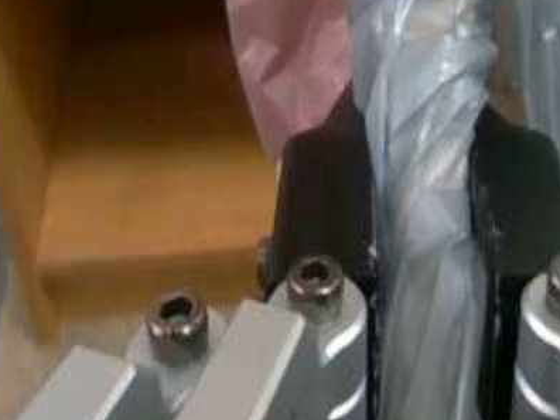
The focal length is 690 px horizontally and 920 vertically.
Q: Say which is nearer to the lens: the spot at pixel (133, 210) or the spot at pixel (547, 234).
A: spot at pixel (547, 234)
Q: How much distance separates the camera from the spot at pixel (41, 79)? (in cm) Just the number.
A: 50.3
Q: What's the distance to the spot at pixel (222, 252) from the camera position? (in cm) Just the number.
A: 50.0
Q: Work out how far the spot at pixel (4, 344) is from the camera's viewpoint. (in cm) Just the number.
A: 53.7
